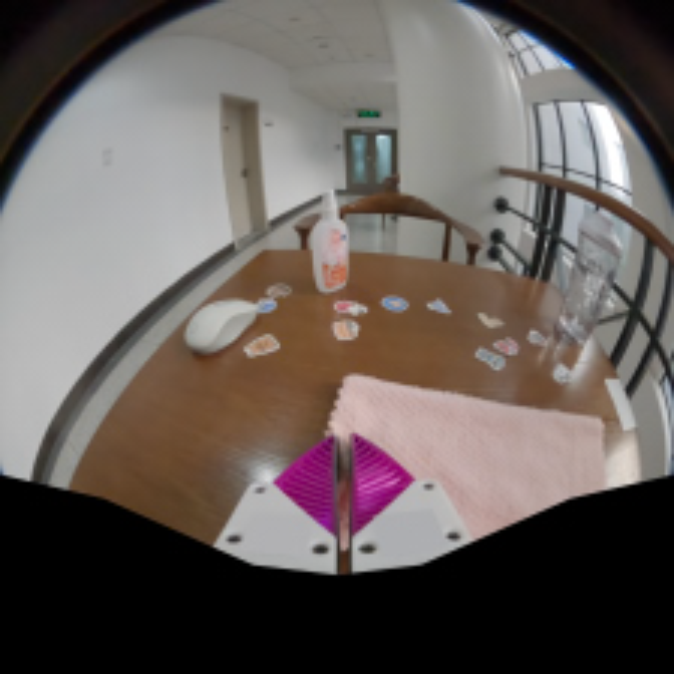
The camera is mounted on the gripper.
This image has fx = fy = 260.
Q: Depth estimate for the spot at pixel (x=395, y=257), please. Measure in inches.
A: Maybe 20.1 in.
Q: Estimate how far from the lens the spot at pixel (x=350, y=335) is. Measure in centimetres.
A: Approximately 31.2 cm.
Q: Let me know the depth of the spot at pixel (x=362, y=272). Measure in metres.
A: Approximately 0.455 m.
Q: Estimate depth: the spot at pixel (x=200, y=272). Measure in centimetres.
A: Looks like 235.0 cm.
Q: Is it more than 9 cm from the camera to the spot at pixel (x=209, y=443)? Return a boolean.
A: true
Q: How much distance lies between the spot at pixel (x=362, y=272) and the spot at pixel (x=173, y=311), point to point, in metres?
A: Approximately 1.952 m.
